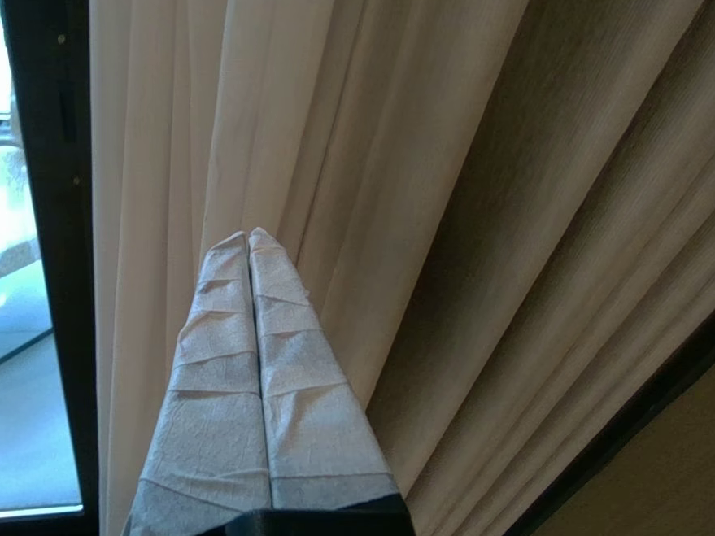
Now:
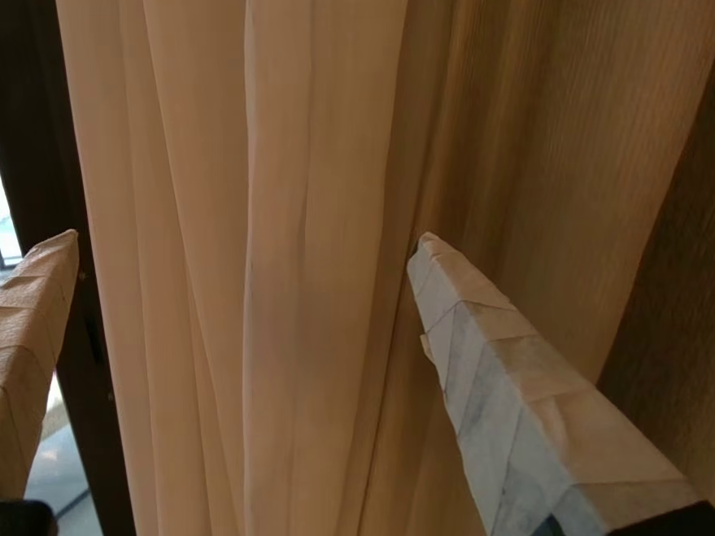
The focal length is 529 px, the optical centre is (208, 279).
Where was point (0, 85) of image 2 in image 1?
out of view
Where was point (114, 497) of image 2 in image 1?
[68, 299]
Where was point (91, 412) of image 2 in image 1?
[55, 207]
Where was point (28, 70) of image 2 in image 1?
out of view
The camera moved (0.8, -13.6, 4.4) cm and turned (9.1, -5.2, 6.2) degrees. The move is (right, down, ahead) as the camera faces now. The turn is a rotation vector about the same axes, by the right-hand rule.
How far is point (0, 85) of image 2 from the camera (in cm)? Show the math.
Same point in image 1: out of view, so can't triangulate
Estimated depth ≈ 48.6 cm
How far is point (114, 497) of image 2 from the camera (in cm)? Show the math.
Same point in image 1: (68, 299)
Lens distortion: small
Corrected for the turn = (68, 299) rotated by (-9.1, 5.2, -6.2) degrees = (123, 396)
Parallax in y = 396 − 497 = -101 px
Pixels from centre = 396 − 279 = 117 px
Depth = (focal length × move down − pixels from centre × move ahead) / parallax = (529 × (-13.6) − 117 × 4.4) / (-101) = (-7194.4 − 514.8) / (-101) = -7709.2 / (-101) = 76.3 cm
